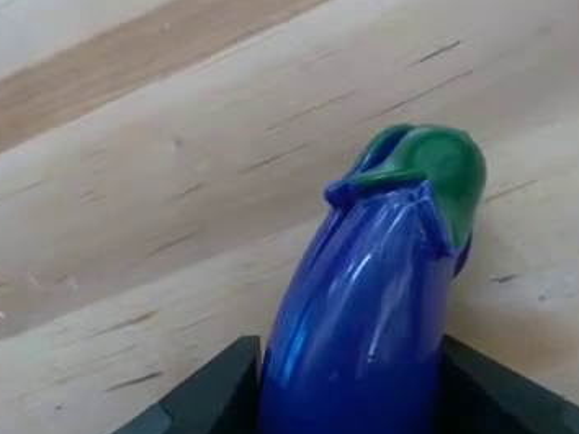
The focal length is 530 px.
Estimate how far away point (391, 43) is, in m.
0.116
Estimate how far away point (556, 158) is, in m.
0.110
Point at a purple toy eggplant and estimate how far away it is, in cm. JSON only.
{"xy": [349, 388], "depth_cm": 8.3}
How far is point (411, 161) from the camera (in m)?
0.092
